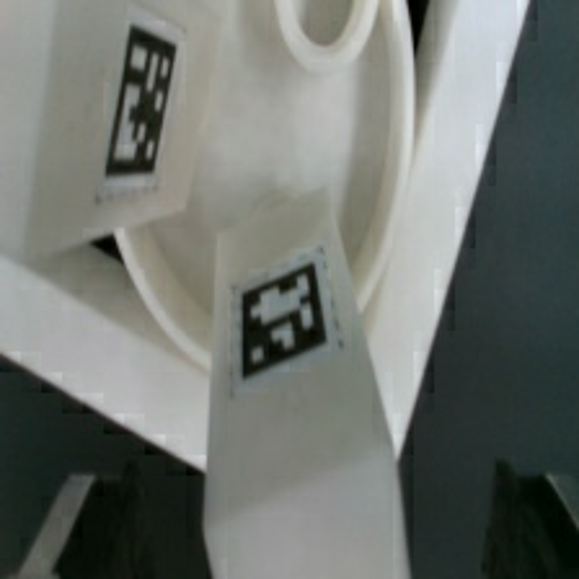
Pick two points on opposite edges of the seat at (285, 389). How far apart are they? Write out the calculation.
Physical span ≈ 3.5 cm
Edge pixels: (211, 396), (376, 382)
Span in pixels = sqrt((376 - 211)^2 + (396 - 382)^2) = 166 px
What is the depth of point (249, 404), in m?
0.085
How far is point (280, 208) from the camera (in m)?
0.124
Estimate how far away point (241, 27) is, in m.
0.143
